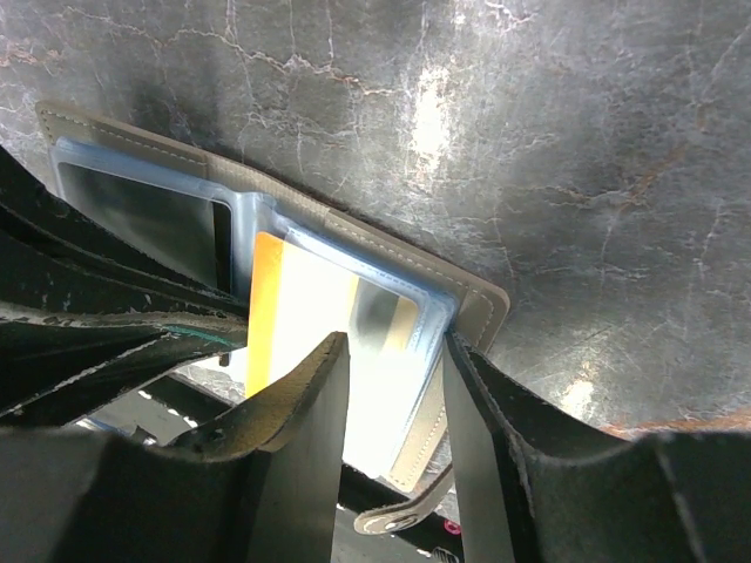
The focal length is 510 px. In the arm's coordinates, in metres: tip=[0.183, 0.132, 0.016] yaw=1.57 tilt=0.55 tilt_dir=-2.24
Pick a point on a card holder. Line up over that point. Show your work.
Card holder: pixel (481, 310)
Spot straight below the gripper: (410, 325)
Offset right in the picture ≈ 0.021 m
Offset up in the picture ≈ 0.010 m
Picture right, in the arm's axes = (cos(yaw), sin(yaw)) = (cos(1.57), sin(1.57)) = (0.001, 1.000)
Picture up, in the arm's axes = (-sin(yaw), cos(yaw)) = (-1.000, 0.001)
Move = offset right * picture right + offset up * picture up = 0.021 * (0.001, 1.000) + 0.010 * (-1.000, 0.001) = (-0.010, 0.021) m
New position = tip + move = (0.183, 0.132) + (-0.010, 0.021) = (0.173, 0.153) m
Length of the move = sqrt((-0.010)^2 + 0.021^2) = 0.023 m
Lined up before moving (within 0.02 m)? 0.023 >= 0.02, so no
